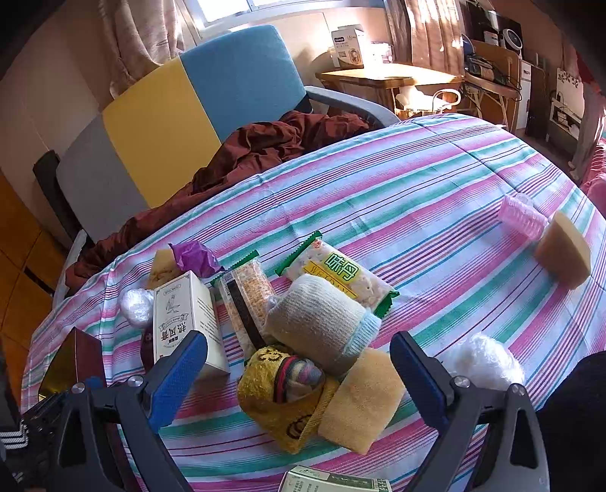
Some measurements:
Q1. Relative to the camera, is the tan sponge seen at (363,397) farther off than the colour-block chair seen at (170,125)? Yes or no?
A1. no

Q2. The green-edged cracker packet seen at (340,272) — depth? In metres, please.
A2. around 0.204m

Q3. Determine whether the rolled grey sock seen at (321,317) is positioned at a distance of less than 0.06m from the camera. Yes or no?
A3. no

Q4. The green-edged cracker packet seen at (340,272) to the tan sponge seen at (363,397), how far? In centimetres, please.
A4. around 11.5cm

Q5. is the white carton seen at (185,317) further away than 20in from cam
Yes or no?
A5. no

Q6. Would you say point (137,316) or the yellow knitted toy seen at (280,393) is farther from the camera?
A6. point (137,316)

